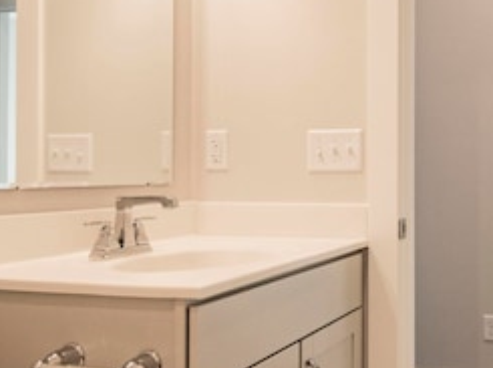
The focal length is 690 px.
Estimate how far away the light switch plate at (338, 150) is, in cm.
196.1
